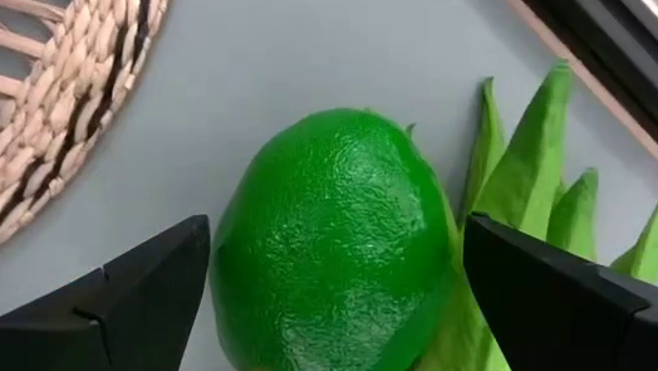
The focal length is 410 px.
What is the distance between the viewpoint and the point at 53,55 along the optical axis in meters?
0.134

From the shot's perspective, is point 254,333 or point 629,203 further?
point 629,203

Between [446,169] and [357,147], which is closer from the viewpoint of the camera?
[357,147]

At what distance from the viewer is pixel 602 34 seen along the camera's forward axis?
6.21 inches

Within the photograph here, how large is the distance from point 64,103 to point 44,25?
0.028 meters

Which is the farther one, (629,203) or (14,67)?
(629,203)

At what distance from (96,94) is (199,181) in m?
0.047

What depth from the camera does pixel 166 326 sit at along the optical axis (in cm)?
7.9

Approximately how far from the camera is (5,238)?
0.436ft

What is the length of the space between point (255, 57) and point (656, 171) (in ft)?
0.546

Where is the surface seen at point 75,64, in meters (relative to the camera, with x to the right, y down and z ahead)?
(-0.088, -0.042, 0.135)

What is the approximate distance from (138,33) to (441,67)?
0.372ft

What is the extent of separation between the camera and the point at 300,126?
114 millimetres

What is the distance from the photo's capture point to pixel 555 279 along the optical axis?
7.5cm

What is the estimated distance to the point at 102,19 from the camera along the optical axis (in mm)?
136

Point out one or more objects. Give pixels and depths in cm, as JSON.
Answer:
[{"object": "green fruit", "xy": [334, 252], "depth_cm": 10.2}]

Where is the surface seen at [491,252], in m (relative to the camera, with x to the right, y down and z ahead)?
(0.036, 0.015, 0.094)

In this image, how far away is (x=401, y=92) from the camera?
0.513ft
